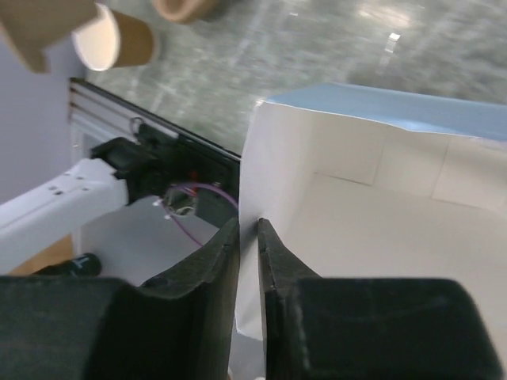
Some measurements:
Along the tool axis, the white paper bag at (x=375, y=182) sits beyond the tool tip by 17.3 cm.
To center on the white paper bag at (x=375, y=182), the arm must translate right.
